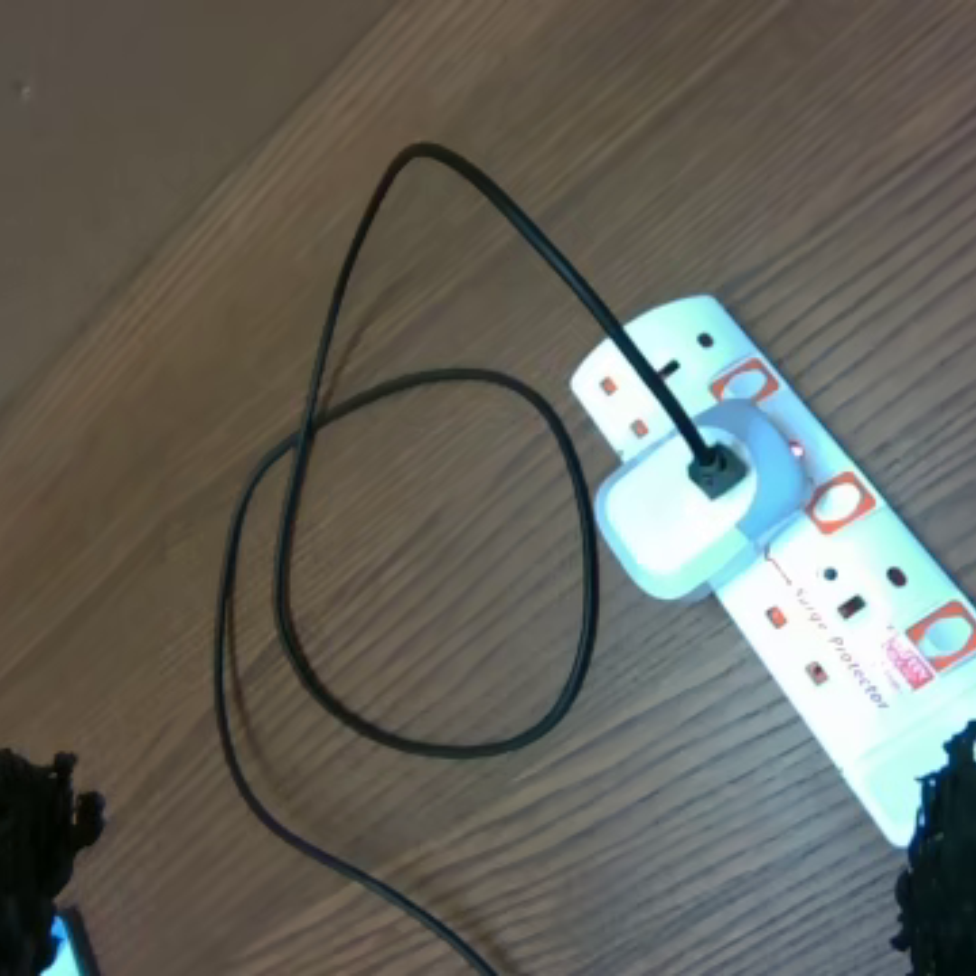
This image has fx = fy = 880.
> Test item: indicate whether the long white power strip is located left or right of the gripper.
Right
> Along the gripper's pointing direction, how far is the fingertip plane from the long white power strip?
16.1 cm
